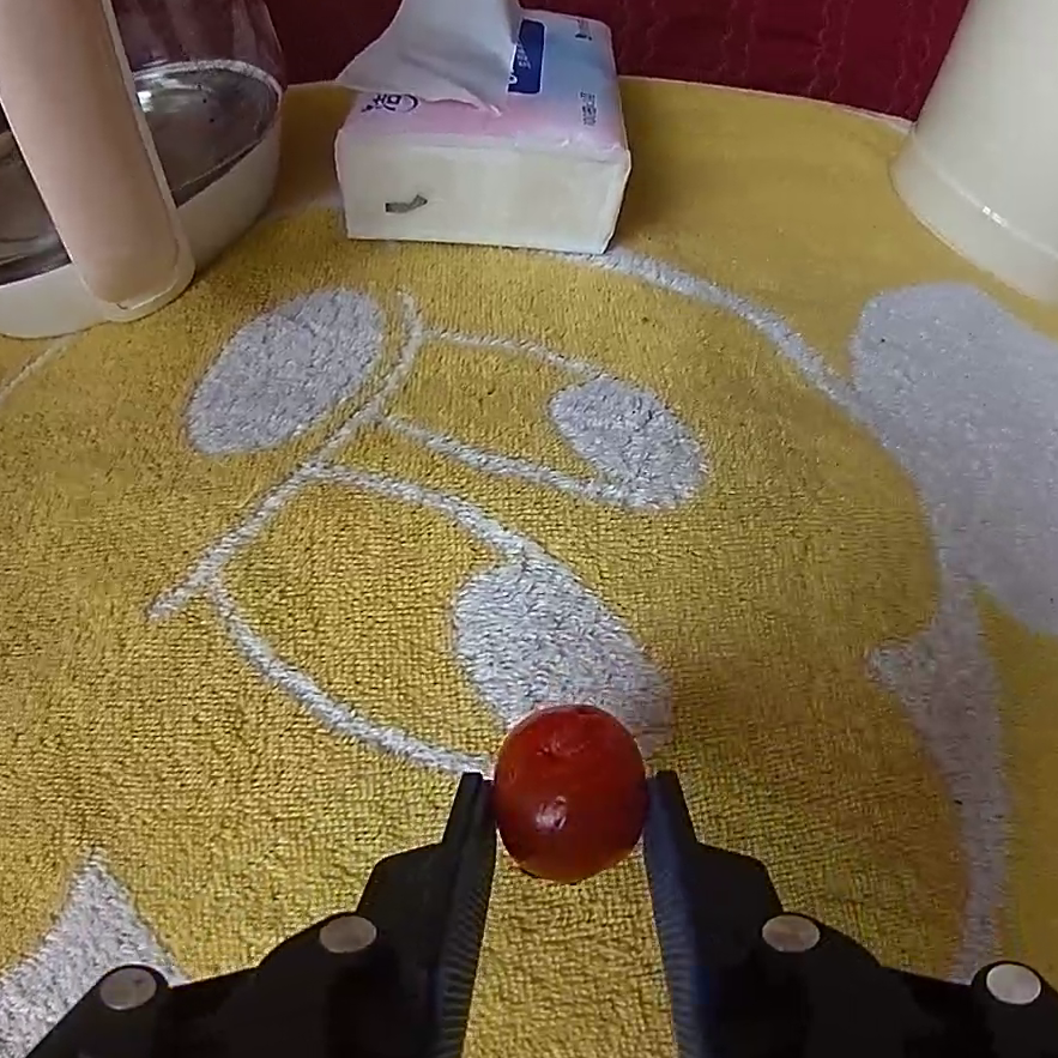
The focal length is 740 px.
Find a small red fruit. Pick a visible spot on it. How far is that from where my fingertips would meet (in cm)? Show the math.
Where the fingertips would meet: pixel (566, 796), depth ≈ 13.1 cm
Small red fruit: pixel (568, 806), depth ≈ 11.1 cm
Ahead = object depth - fingertip depth = 11.1 - 13.1 = -2.0 cm
Right of the fingertips ≈ 0.0 cm
Down from the fingertips ≈ -0.3 cm
Straight-line distance = sqrt(ahead^2 + right^2 + down^2) = sqrt((-2.0)^2 + 0.0^2 + (-0.3)^2) = 2.0 cm
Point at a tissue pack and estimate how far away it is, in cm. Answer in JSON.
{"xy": [484, 138], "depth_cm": 19.1}
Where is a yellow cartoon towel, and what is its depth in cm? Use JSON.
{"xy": [95, 654], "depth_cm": 14.8}
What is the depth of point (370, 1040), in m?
0.07
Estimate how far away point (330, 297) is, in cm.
20.9
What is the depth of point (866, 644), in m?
0.17
